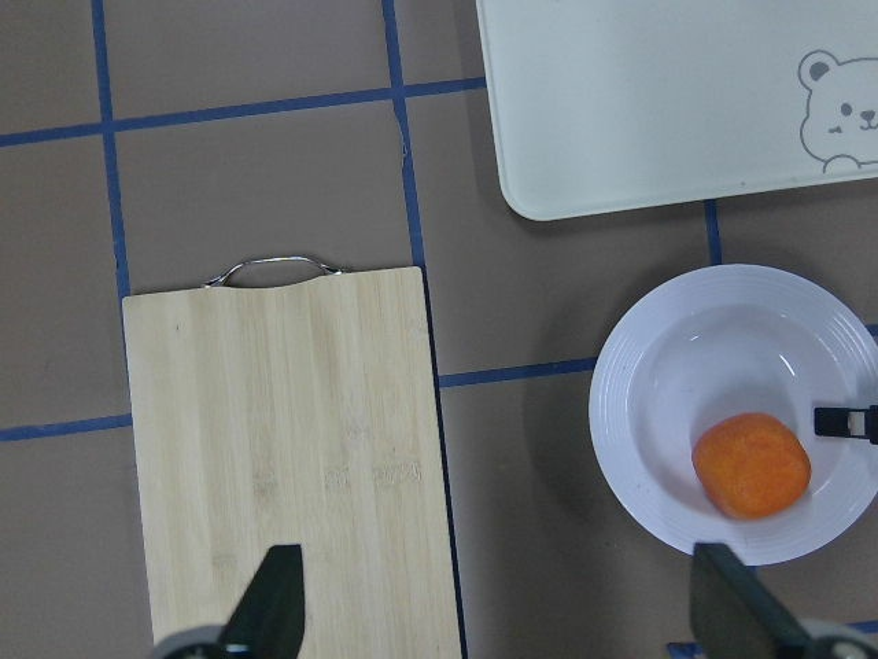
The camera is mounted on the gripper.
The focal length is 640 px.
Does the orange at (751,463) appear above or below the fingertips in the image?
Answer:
Above.
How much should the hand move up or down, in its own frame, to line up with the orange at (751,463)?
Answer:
7 centimetres down.
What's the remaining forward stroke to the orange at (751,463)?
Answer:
Around 29 centimetres.
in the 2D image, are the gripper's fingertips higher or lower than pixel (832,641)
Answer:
Higher.
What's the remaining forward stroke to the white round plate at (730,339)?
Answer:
Around 34 centimetres.
